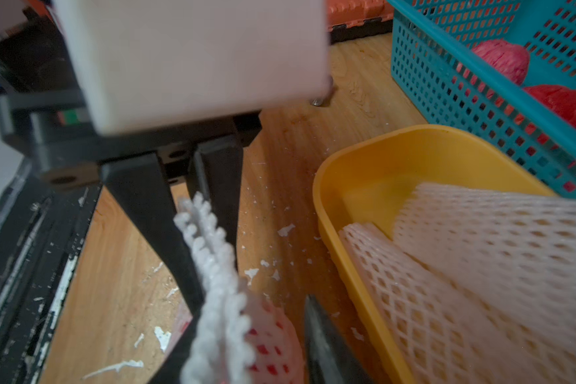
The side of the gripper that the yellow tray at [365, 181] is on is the right.
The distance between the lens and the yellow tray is 9.7 in.
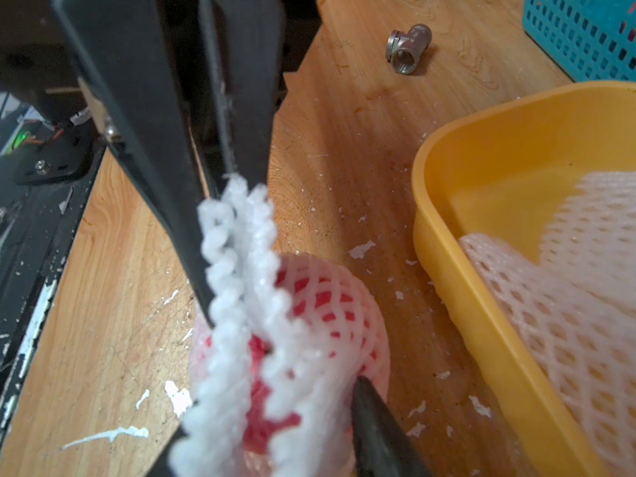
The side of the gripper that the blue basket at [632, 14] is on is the right.
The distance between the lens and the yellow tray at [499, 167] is 8.4 in.
